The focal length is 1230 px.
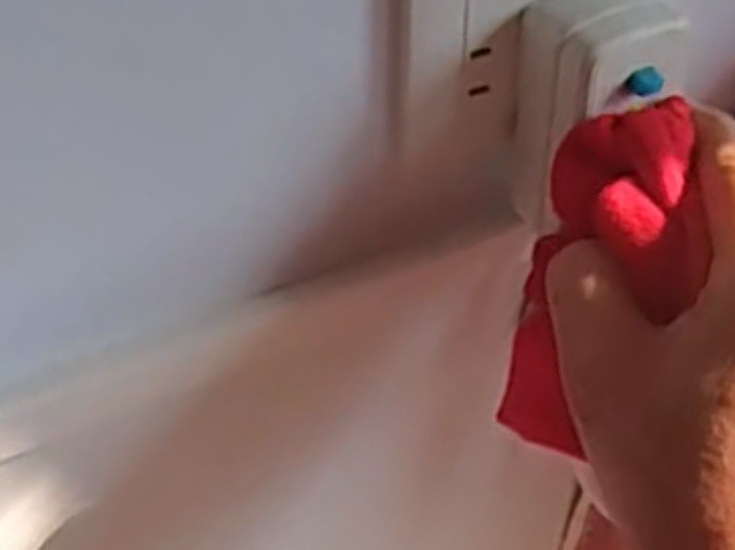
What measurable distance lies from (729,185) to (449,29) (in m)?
0.090

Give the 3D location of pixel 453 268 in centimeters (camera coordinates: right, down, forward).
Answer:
(2.8, -0.2, 40.0)

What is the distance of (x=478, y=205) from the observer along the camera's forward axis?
388 millimetres

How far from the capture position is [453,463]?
0.461 m

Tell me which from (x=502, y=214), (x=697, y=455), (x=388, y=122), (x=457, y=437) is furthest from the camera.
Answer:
(x=457, y=437)

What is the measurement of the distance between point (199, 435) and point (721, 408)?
169mm

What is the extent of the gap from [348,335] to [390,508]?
0.093 metres

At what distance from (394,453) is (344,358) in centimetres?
5.6

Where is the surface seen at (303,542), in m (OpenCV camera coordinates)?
(-0.023, 0.096, 0.443)

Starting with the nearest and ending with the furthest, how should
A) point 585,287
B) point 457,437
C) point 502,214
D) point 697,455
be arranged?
point 697,455 → point 585,287 → point 502,214 → point 457,437

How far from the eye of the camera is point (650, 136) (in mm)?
330

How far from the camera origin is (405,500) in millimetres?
460

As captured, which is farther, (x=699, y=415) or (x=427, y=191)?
(x=427, y=191)

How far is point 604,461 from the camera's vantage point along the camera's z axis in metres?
0.301

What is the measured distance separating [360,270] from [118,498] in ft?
0.329

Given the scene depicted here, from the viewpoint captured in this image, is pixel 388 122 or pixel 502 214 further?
pixel 502 214

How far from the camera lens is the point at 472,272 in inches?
15.96

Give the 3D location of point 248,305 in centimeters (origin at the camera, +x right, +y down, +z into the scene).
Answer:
(-3.5, 0.9, 36.5)

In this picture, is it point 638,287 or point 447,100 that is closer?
point 638,287

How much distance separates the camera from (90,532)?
381 mm

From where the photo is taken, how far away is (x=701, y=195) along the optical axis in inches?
12.51

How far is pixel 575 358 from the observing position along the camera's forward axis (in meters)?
0.313
